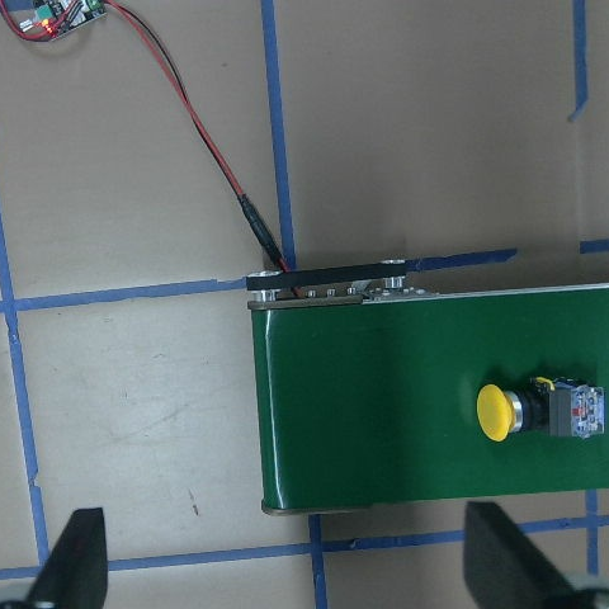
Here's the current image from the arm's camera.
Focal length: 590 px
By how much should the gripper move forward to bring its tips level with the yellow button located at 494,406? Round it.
Approx. 25 centimetres.
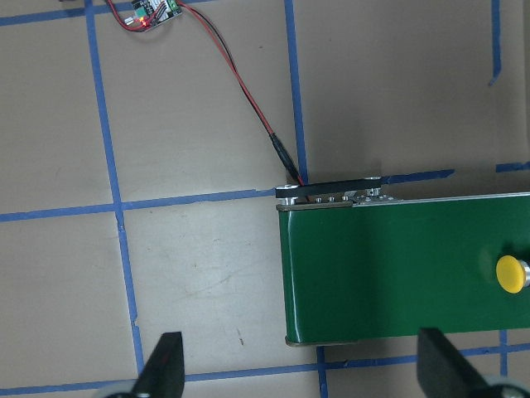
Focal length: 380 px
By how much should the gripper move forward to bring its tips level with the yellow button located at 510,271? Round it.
Approx. 24 centimetres.
